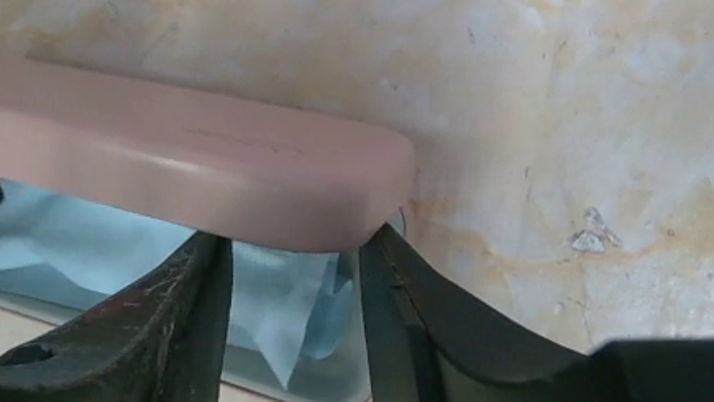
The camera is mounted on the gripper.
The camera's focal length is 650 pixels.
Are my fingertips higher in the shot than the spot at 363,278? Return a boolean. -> true
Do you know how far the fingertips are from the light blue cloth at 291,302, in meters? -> 0.034 meters
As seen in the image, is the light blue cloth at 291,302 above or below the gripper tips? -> below
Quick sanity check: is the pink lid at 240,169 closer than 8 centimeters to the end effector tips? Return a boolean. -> true
